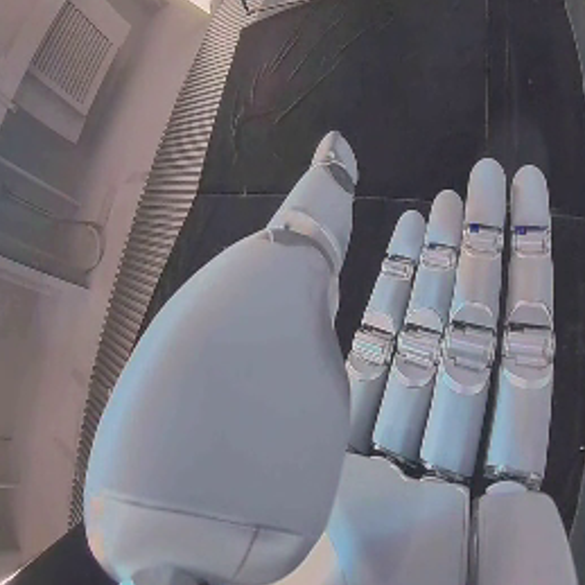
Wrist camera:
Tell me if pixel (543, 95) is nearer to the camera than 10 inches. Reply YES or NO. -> NO
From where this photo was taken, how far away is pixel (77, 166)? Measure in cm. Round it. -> 172 centimeters
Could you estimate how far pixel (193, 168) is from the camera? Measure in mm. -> 1244 millimeters
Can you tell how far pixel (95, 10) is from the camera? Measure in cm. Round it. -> 152 centimeters
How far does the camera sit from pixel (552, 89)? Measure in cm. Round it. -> 54 centimeters
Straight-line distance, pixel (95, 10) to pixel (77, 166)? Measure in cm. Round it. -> 90 centimeters
